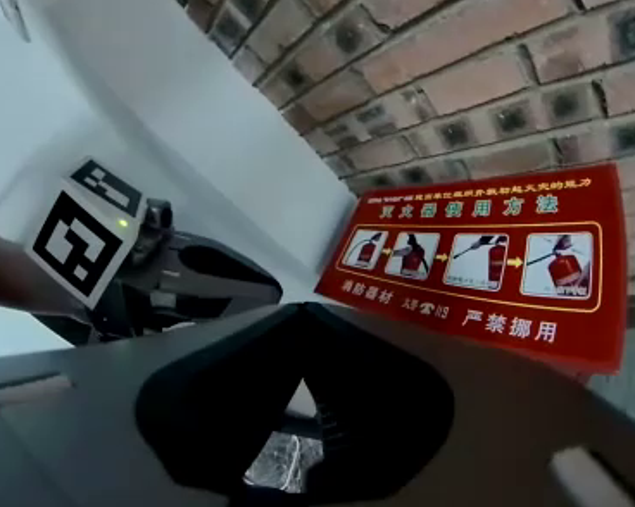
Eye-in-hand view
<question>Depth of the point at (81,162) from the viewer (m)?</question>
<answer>0.15 meters</answer>
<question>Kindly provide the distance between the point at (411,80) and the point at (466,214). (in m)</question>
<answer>0.17 meters</answer>
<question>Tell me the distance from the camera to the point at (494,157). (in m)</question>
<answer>0.29 meters</answer>
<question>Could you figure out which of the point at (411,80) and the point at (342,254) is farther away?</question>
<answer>The point at (342,254)</answer>
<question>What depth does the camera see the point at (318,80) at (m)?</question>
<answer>0.31 meters</answer>
